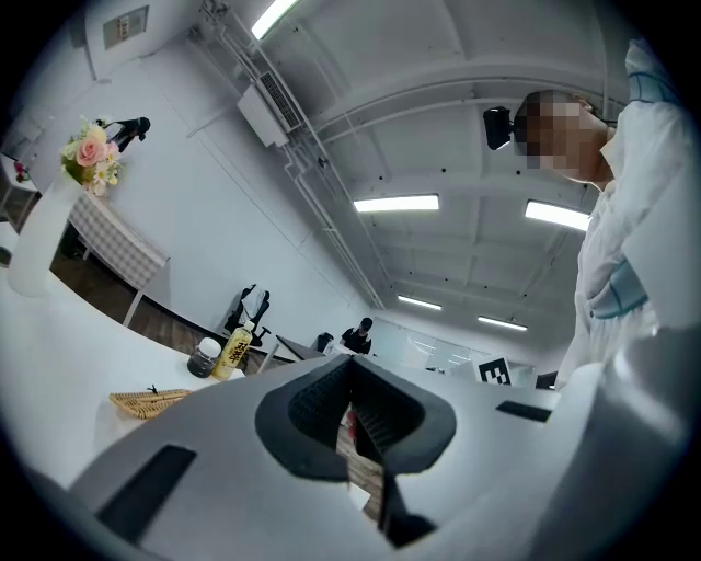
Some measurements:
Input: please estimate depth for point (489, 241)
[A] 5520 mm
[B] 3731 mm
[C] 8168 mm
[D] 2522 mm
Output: [D] 2522 mm
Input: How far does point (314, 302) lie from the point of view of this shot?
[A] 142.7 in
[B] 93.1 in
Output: [A] 142.7 in
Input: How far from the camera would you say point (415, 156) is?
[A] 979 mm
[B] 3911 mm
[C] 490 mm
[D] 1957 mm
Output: [D] 1957 mm
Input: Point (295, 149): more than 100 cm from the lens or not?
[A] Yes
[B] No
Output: [A] Yes
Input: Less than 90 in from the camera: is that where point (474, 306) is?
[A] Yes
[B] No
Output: [B] No
